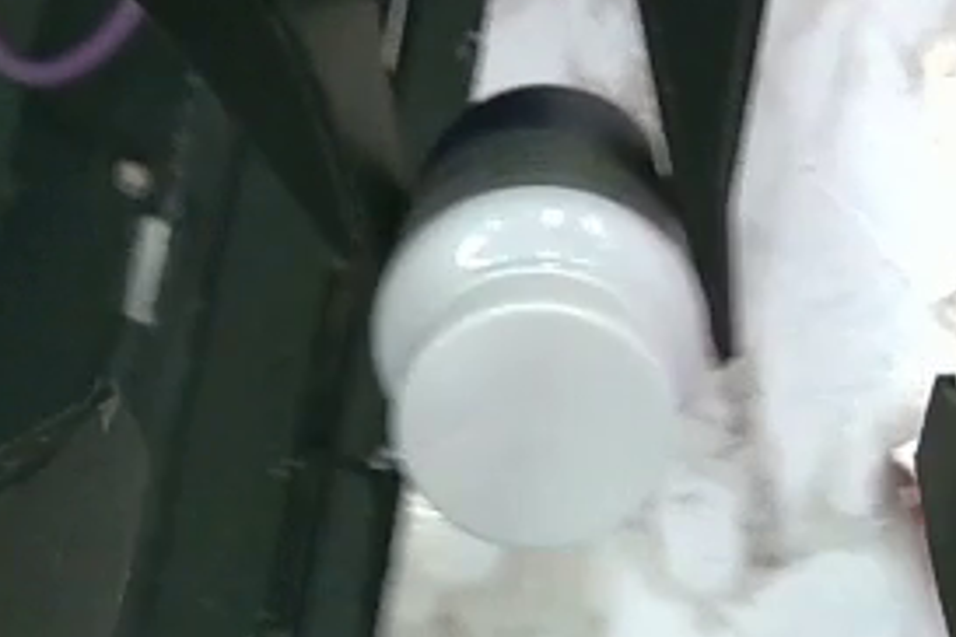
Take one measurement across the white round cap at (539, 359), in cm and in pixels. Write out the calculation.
True size ≈ 5.1 cm
Edge pixels: (539, 187), (539, 544)
Size in the image = 544 - 187 = 357 px
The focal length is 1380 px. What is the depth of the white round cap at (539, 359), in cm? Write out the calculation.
Distance = focal length × true size / size in the image = 1380 × 5.1 / 357 = 19.7 cm
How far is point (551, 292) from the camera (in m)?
0.18
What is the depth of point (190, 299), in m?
0.46
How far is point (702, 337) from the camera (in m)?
0.21
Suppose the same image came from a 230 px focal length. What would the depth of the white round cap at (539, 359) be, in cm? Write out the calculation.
Distance = focal length × true size / size in the image = 230 × 5.1 / 357 = 3.3 cm
